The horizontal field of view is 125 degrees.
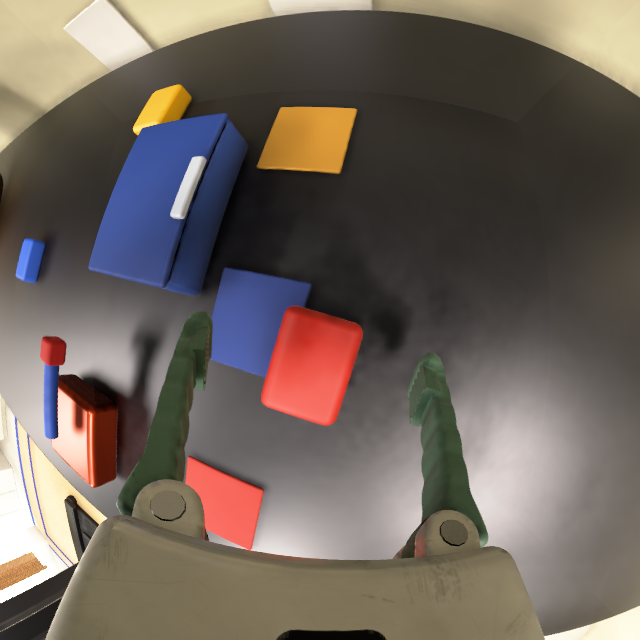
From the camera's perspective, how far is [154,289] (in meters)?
0.29

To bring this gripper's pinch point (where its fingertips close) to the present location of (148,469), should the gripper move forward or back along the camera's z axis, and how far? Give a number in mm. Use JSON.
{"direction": "back", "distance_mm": 110}

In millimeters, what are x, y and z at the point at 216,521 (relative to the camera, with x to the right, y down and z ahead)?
(-112, 219, 251)

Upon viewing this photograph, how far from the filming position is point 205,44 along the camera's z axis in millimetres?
332

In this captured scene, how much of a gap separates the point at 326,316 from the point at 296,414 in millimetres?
75

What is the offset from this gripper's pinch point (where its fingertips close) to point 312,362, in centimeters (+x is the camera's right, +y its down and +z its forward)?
(-0.2, 0.8, 2.9)

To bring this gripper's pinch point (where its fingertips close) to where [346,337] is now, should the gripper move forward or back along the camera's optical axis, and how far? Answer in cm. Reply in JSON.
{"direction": "forward", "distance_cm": 2.8}

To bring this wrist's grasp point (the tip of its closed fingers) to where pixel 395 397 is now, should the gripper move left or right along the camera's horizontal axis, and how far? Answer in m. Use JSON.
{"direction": "right", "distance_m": 0.066}

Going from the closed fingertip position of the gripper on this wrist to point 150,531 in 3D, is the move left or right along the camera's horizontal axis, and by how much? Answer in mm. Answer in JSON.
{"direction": "left", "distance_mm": 30}

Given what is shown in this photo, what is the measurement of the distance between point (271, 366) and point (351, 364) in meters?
0.06

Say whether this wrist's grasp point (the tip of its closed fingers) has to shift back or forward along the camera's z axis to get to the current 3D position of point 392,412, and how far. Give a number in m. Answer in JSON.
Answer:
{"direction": "forward", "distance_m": 0.055}

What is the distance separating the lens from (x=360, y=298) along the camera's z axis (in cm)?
24.3

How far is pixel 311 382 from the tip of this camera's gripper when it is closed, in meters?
0.04

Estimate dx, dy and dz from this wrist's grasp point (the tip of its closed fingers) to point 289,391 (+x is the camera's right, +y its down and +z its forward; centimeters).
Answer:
(-1.9, 3.0, 3.0)

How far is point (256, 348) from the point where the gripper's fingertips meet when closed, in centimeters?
9.5

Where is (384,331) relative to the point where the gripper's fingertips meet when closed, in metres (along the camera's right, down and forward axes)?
(0.056, -0.012, 0.062)

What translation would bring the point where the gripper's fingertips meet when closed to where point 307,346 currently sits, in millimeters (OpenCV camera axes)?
(-6, -3, 30)

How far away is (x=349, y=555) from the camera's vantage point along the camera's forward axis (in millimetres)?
225

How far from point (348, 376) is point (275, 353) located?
55 mm

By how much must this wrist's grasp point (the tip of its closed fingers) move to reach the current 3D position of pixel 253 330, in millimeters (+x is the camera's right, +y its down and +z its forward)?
(-56, -12, 81)
